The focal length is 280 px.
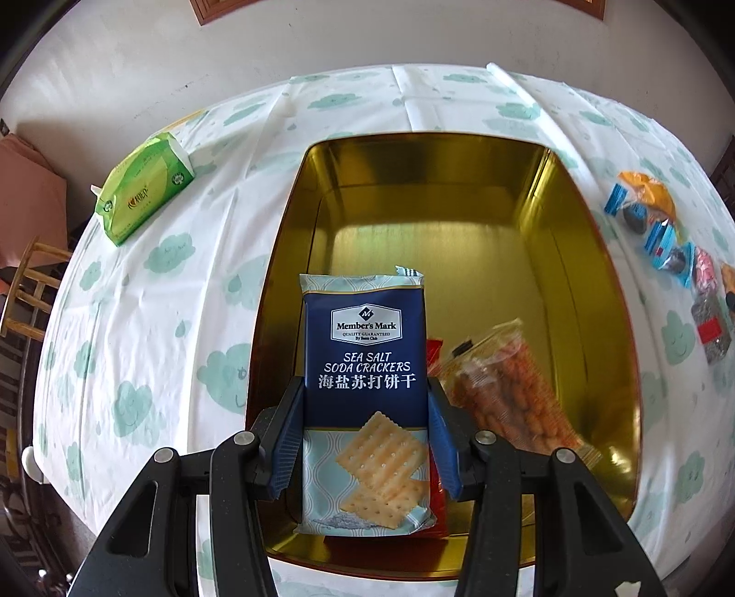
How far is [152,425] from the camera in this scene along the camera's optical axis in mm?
155

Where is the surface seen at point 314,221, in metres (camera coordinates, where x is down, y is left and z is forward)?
(-0.062, 0.035, 0.185)

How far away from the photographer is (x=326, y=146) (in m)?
0.166

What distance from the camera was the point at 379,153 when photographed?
0.569ft

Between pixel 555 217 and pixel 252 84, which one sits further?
pixel 252 84

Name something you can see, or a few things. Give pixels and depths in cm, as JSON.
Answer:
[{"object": "cracker packet", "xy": [365, 363], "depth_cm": 11.2}, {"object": "cloud-print tablecloth", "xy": [152, 331], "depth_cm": 18.7}, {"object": "green tissue pack", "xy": [144, 188], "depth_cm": 22.2}, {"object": "gold tin", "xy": [593, 294], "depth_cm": 12.4}]

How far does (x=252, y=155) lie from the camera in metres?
0.254

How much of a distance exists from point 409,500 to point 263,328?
0.305 ft

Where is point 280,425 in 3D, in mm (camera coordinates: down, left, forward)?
(36, 27, 83)

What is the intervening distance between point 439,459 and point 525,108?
39.4 centimetres

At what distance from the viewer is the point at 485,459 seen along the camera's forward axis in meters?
0.067

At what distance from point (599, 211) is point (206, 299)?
0.336 m

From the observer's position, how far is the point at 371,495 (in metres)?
0.091

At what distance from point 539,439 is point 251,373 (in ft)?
0.434

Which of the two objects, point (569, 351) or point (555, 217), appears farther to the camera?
point (555, 217)

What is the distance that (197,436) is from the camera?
14.9cm

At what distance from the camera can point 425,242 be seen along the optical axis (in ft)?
0.596
